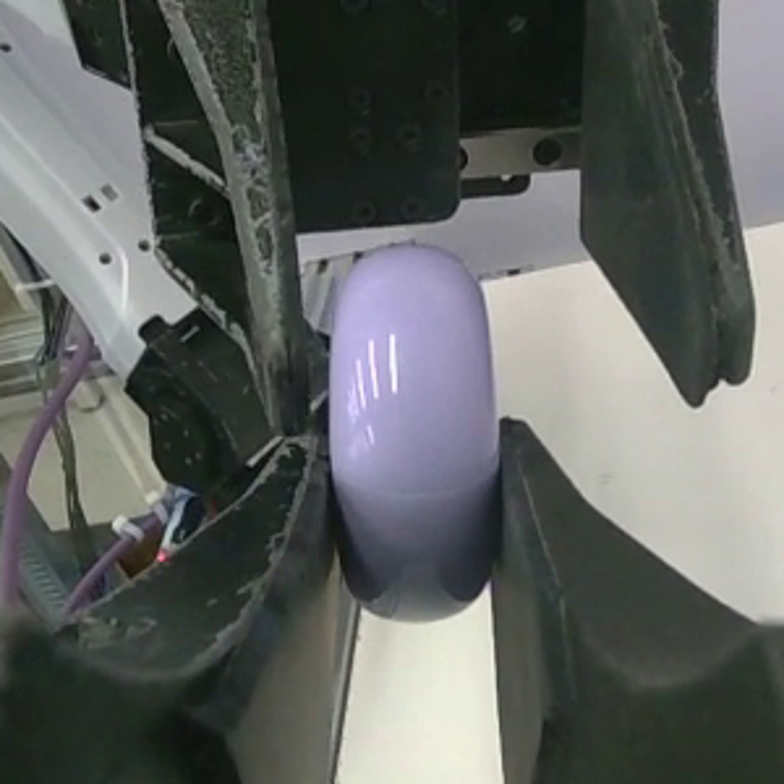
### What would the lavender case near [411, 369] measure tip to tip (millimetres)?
47 mm

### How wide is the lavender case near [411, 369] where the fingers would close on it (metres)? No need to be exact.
0.02 m

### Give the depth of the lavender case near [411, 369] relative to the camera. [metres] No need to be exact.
0.12 m

